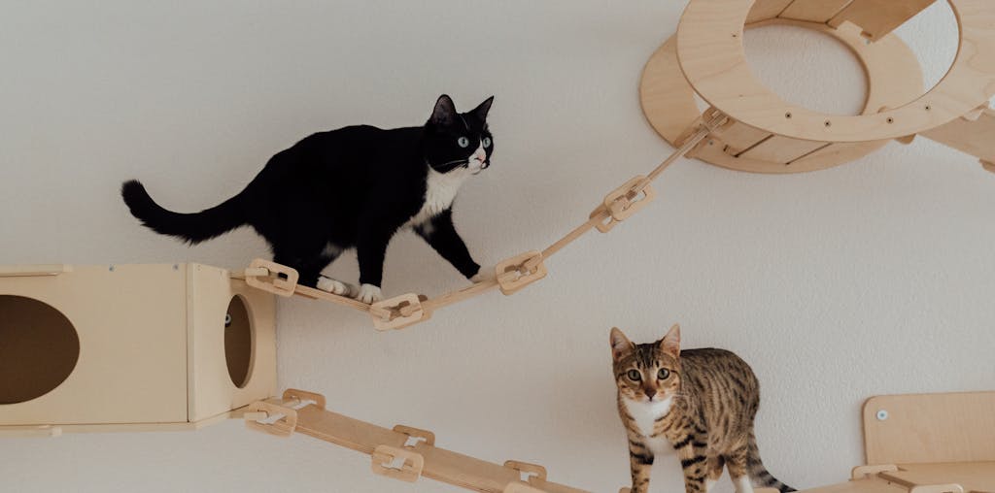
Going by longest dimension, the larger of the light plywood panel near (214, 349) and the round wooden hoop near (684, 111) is the round wooden hoop.
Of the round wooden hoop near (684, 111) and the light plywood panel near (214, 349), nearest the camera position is the light plywood panel.
